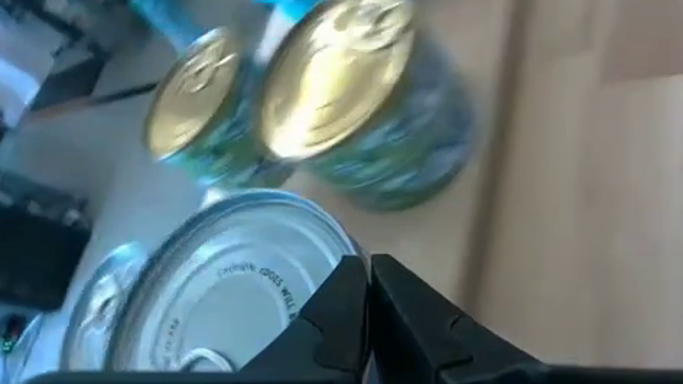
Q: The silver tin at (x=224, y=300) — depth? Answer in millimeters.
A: approximately 149 mm
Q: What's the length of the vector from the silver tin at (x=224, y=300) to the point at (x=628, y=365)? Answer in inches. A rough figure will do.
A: approximately 6 in
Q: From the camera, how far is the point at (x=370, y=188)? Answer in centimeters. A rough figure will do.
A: approximately 21 cm
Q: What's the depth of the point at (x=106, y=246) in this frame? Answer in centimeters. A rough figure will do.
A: approximately 243 cm
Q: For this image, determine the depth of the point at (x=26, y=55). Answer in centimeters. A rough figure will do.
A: approximately 417 cm
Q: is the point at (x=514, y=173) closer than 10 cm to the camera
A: no
